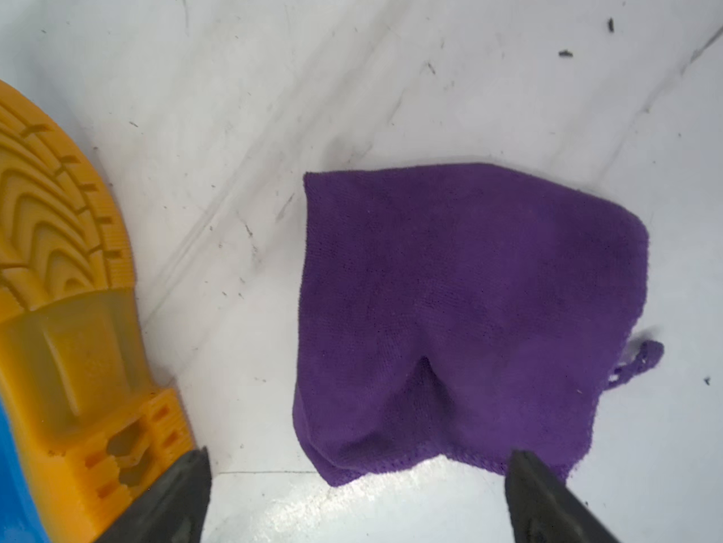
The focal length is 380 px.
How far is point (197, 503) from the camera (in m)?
0.084
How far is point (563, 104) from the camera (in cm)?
17.0
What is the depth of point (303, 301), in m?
0.164
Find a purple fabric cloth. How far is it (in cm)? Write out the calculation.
Pixel: (474, 293)
Edges: (298, 327), (637, 318)
Size in the image = sqrt((637 - 298)^2 + (327 - 318)^2) = 339 px
True size ≈ 13.1 cm
Depth = focal length * true size / size in the image = 380 * 13.1 / 339 = 14.7 cm
